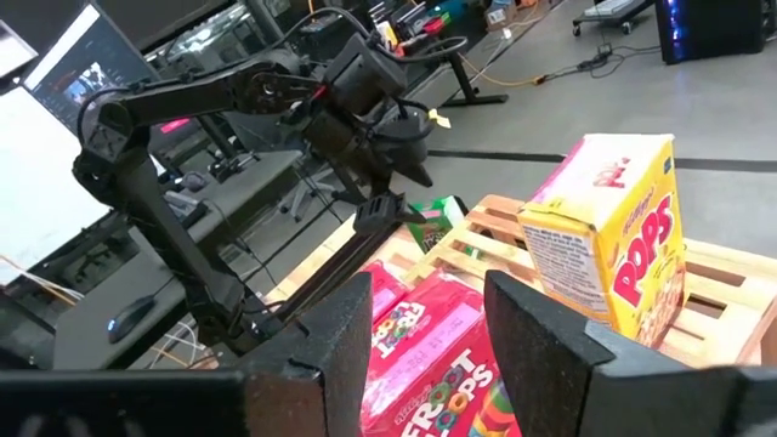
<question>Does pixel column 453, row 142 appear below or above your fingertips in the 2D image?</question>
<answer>above</answer>
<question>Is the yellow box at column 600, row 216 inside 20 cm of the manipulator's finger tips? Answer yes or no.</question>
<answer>yes</answer>
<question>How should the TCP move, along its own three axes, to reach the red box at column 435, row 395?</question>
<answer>right by 0.5 cm / down by 6.6 cm / forward by 2.6 cm</answer>
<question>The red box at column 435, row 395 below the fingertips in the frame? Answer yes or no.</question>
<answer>yes</answer>
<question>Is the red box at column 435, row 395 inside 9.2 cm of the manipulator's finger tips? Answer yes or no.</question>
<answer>yes</answer>
